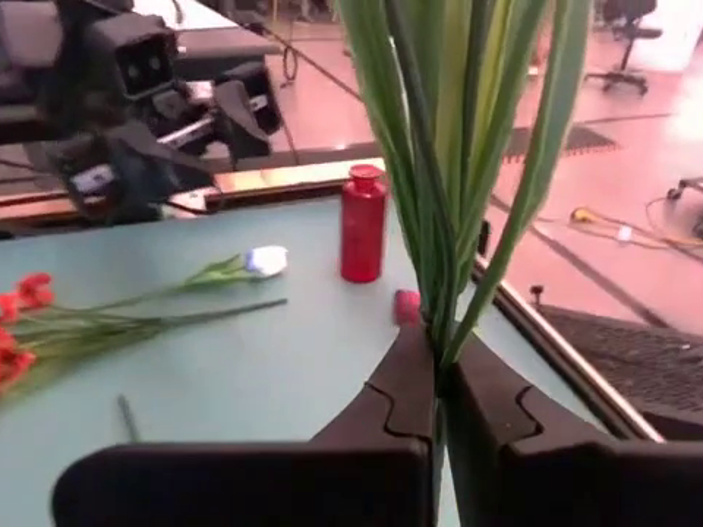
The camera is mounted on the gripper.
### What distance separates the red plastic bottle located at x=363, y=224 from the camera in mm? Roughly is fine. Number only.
534

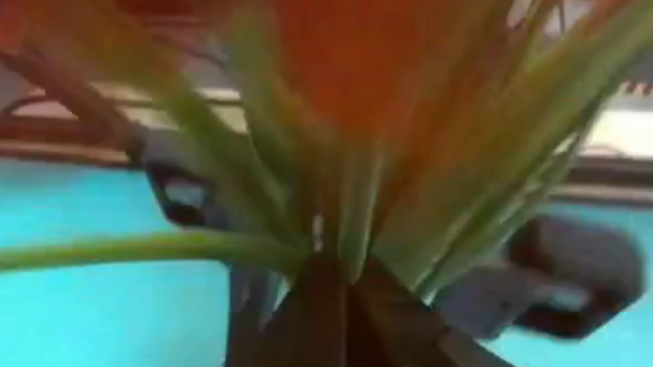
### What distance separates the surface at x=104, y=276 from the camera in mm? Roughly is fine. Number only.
386

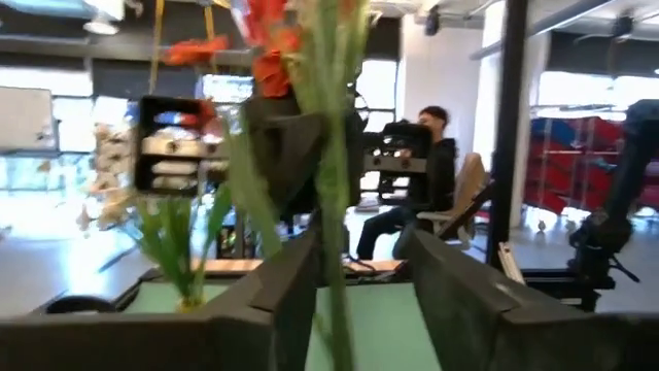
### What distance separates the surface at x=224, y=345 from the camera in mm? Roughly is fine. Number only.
39

